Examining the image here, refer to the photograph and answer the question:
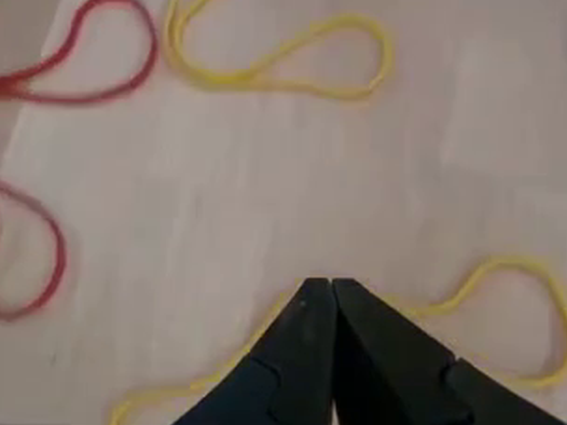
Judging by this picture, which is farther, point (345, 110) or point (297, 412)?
point (345, 110)

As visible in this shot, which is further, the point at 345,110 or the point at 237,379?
the point at 345,110

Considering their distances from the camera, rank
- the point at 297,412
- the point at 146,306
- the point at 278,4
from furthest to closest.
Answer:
the point at 278,4 → the point at 146,306 → the point at 297,412

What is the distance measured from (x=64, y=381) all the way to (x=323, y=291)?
0.115 m

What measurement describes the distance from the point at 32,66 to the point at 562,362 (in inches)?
7.71

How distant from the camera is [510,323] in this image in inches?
7.47

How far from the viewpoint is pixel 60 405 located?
17.9 cm

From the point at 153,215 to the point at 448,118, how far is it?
0.335ft

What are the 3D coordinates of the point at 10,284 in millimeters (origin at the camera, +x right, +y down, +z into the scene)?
(-86, 22, 186)

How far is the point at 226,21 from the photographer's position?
208 millimetres

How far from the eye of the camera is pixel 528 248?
19.5cm

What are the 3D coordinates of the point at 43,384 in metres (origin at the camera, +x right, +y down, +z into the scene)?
(-0.073, 0.052, 0.180)

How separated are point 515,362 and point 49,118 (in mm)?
168

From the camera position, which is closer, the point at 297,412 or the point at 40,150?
the point at 297,412

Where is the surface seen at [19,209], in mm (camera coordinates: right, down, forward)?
(-85, -1, 191)

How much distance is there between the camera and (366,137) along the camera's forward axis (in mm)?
201

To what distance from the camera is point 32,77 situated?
201 millimetres

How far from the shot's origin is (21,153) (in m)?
0.195

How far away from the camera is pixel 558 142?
203 millimetres

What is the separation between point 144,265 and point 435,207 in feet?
0.310

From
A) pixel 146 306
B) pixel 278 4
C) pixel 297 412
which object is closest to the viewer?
pixel 297 412

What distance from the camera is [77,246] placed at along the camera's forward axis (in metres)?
0.189

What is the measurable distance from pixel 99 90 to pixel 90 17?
2.8cm
